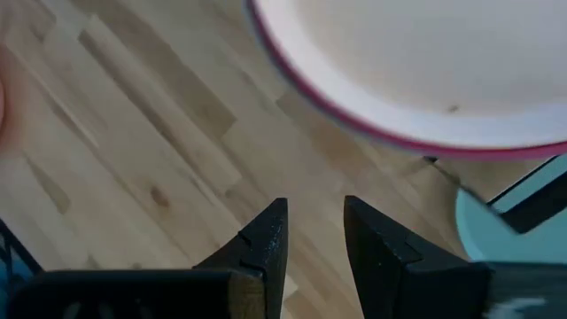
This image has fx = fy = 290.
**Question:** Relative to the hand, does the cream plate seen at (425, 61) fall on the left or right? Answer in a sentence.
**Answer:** The answer is right.

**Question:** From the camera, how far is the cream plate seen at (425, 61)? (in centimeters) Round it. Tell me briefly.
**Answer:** Around 12 centimeters.

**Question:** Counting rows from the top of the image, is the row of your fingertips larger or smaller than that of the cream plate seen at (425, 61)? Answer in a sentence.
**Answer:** The row number is larger for the fingertips.

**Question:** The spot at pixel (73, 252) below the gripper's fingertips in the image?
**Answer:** Yes.

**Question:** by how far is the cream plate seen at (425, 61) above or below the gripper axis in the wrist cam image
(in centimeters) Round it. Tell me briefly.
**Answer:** A correction of 5 centimeters up.

